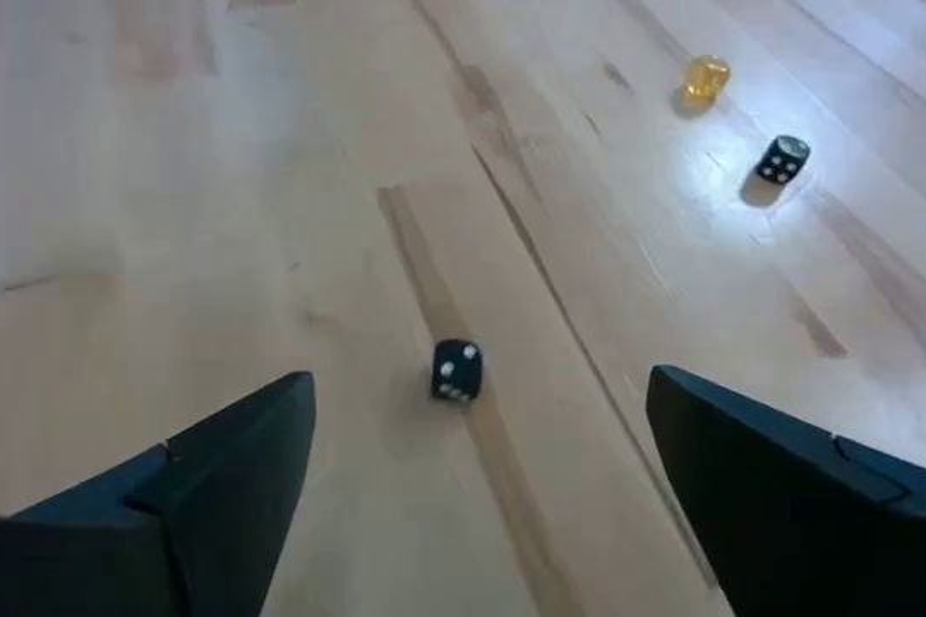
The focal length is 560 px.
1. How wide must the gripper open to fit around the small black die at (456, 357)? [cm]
1.3 centimetres wide.
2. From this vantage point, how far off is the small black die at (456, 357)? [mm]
The depth is 156 millimetres.
